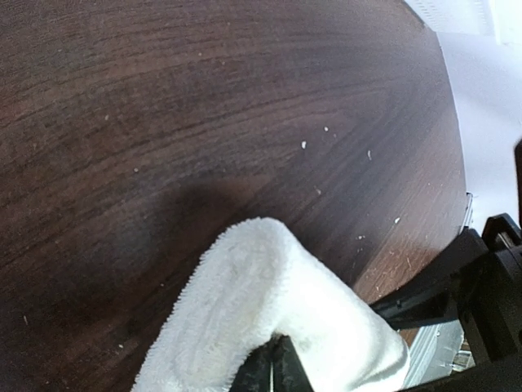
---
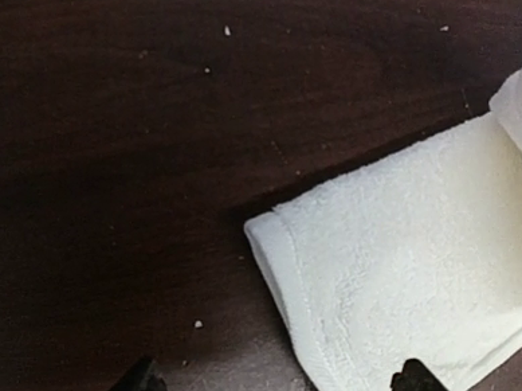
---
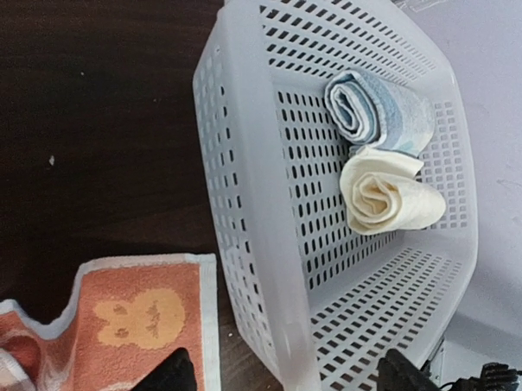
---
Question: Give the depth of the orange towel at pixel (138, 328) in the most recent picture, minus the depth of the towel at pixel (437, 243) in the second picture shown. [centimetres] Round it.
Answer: -5 cm

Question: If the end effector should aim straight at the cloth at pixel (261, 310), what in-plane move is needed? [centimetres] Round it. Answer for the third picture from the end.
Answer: left 0 cm and up 3 cm

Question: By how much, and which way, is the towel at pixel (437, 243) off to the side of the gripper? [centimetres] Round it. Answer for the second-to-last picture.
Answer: right 8 cm

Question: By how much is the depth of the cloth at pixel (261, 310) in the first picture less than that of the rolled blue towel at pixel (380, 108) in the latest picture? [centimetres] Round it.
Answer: 14 cm

